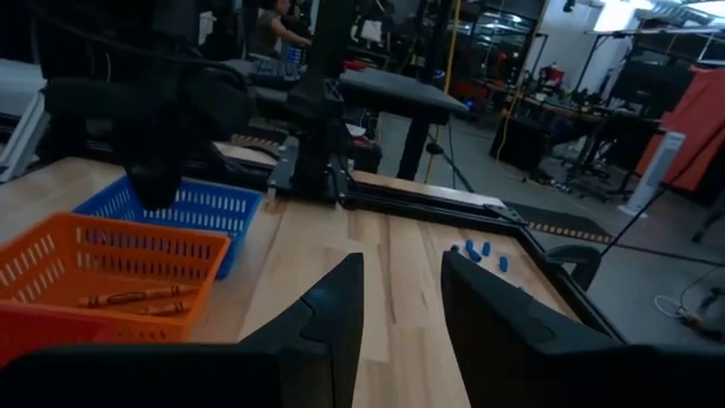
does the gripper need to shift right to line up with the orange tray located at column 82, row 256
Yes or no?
no
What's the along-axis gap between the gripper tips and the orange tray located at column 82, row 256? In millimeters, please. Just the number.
196
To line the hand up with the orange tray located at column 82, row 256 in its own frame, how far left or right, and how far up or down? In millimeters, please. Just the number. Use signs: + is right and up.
(-269, -103)
